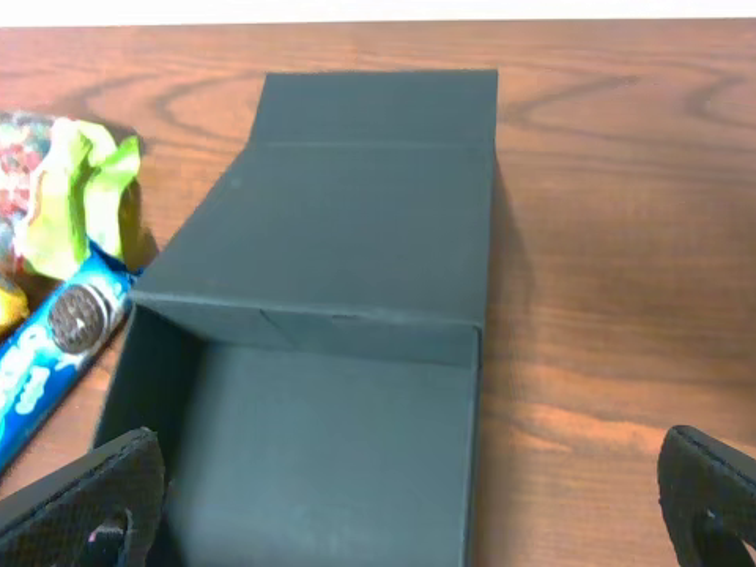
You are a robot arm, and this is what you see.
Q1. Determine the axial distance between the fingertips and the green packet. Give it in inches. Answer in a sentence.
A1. Depth-wise, along the approach, the green packet lies in front of the fingers by 12.6 inches.

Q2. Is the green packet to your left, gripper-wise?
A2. yes

